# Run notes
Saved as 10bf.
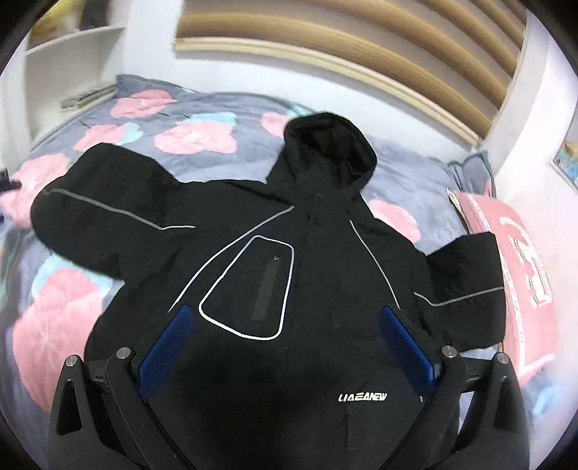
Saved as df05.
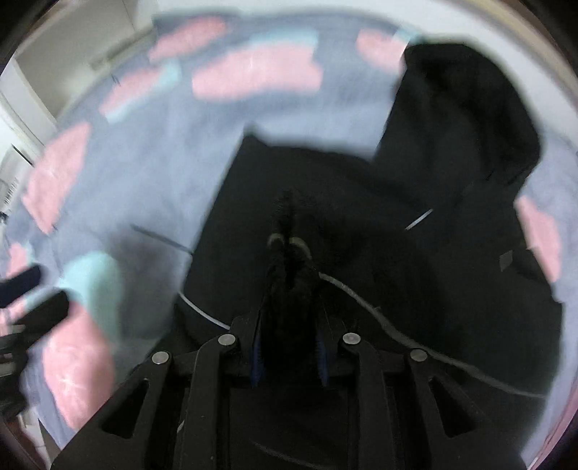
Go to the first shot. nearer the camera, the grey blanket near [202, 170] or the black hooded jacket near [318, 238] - the black hooded jacket
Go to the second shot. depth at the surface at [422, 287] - 0.17 meters
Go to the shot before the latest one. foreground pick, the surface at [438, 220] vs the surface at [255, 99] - the surface at [438, 220]
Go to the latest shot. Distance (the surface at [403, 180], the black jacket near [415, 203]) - 0.03 meters
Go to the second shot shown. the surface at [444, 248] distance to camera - 0.18 meters
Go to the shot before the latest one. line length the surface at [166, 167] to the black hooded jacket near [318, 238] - 0.37 meters
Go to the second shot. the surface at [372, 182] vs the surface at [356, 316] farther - the surface at [372, 182]
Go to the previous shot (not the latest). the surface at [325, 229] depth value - 0.41 meters
